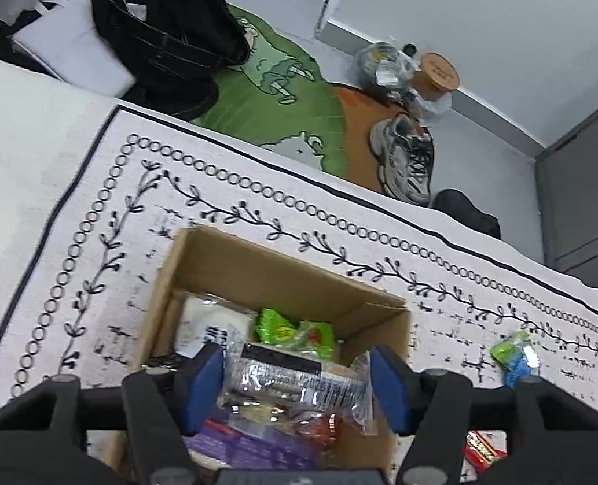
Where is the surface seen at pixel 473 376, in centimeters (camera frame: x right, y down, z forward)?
(16.5, 12.6, 37.0)

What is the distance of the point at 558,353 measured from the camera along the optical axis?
0.42 m

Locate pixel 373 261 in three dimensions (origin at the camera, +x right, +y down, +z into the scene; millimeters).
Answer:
(67, 17, 386)

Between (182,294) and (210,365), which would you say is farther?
(182,294)

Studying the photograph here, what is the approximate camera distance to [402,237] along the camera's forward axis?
40.1 cm

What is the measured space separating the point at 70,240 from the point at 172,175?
101mm

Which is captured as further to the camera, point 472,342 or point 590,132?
point 590,132

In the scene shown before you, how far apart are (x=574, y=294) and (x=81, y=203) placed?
56.6 cm

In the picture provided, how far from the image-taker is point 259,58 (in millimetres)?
1078

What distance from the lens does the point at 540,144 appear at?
1.35 meters

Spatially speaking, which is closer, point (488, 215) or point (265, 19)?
point (488, 215)

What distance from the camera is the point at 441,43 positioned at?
1.16 meters

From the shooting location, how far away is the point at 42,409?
0.256 feet

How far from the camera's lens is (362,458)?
0.25m

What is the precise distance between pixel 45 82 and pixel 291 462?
0.38m

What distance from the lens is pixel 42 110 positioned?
32.3 centimetres

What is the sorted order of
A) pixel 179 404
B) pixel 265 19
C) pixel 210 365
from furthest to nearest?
pixel 265 19
pixel 210 365
pixel 179 404

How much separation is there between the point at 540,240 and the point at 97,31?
1.38m

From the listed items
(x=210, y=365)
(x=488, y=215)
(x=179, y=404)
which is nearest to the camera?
(x=179, y=404)

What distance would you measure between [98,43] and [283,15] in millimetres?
641

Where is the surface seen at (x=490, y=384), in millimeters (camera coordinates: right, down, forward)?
(185, 137, 371)

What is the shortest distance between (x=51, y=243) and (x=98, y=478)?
282 millimetres

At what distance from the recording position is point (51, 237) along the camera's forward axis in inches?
11.37
